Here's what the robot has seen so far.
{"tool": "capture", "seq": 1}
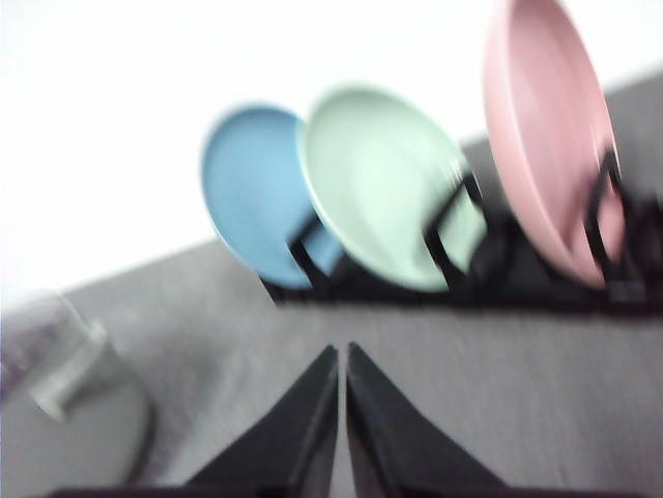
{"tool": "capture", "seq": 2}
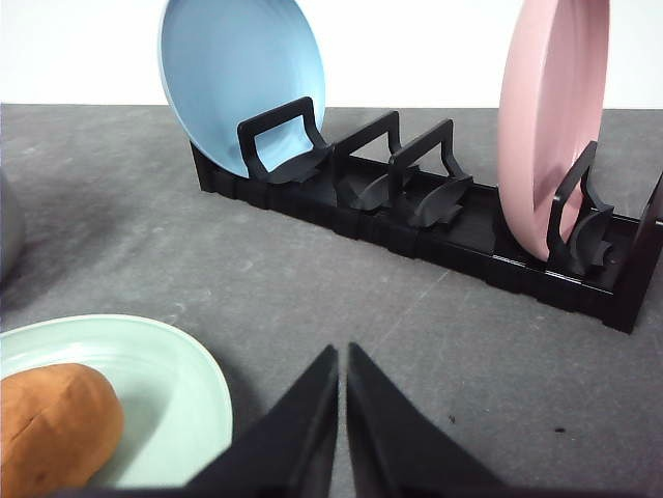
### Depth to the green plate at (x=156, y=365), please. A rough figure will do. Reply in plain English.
11 inches.

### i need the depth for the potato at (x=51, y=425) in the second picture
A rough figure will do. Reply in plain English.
About 8 inches from the camera.

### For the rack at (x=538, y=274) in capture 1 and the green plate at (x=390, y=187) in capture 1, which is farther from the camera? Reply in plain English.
That would be the green plate.

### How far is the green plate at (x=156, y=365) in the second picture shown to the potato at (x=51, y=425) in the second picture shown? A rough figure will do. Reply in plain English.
It's about 3 inches.

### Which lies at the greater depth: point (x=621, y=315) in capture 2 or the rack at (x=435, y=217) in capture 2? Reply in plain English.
The rack at (x=435, y=217) in capture 2 is deeper.

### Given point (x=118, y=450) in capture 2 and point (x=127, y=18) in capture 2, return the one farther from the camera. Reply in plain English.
Probably point (x=127, y=18) in capture 2.

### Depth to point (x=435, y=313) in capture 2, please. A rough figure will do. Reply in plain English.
13 inches or so.

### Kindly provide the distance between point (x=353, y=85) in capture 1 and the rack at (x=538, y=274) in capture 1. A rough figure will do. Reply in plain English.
I get 9 inches.

